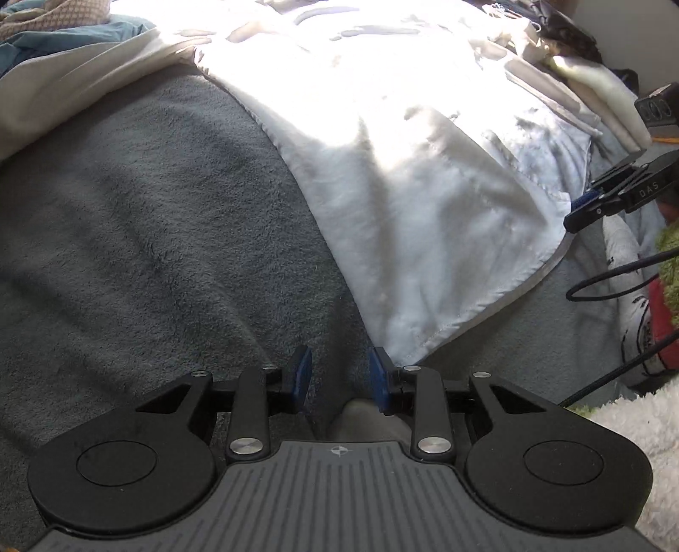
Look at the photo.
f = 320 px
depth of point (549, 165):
0.282 meters.
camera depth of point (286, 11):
0.338 meters.
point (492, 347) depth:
0.188 meters.
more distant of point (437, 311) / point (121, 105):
Point (121, 105).
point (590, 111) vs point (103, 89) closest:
Point (103, 89).
